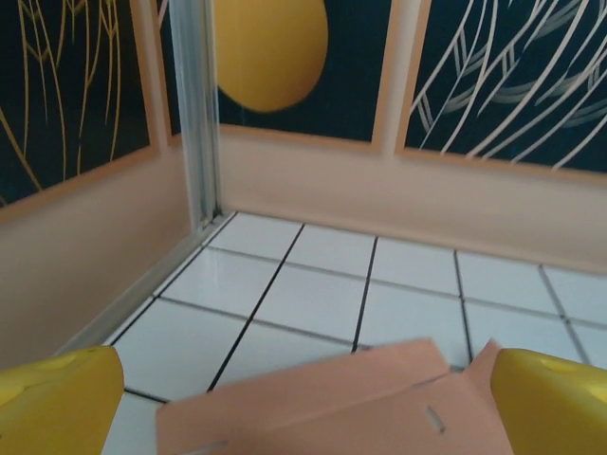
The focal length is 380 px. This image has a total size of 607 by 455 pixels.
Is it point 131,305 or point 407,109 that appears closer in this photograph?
point 131,305

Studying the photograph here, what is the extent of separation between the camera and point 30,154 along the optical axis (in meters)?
0.303

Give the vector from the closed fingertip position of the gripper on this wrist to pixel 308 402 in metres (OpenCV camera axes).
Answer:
(0.004, 0.094, 0.184)

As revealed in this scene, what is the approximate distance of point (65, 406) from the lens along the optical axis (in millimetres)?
74

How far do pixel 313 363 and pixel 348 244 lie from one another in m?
0.199

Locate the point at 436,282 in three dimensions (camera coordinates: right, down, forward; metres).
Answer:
(0.151, 0.059, 0.419)

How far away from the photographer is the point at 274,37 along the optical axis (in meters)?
0.460

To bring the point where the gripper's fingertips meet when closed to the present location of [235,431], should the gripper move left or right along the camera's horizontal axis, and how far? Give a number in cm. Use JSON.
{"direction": "left", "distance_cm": 4.6}

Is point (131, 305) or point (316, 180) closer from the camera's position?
point (131, 305)

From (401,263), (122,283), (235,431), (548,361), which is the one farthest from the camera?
(401,263)

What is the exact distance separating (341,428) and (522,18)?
42.9 cm

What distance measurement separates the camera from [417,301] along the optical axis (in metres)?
0.388

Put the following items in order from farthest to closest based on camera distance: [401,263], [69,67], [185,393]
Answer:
[401,263], [69,67], [185,393]

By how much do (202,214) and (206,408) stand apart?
0.343 meters

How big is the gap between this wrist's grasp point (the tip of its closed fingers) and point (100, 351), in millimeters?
49

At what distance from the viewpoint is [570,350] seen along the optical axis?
0.338 m

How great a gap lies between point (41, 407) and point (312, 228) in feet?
1.468

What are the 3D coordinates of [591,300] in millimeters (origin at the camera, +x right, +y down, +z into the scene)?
(314, 77, 402)

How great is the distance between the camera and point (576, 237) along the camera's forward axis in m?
0.466

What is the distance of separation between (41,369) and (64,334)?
0.310 metres

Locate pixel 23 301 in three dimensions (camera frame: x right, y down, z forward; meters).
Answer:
(-0.227, 0.059, 0.303)

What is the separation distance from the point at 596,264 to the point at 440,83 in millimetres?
306

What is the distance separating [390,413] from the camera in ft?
0.897

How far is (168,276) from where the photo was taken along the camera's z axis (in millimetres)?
404

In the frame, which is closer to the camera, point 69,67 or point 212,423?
point 212,423

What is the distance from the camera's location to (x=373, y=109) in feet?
1.530

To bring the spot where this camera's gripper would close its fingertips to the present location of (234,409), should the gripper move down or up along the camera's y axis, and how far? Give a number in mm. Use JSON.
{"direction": "down", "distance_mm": 96}
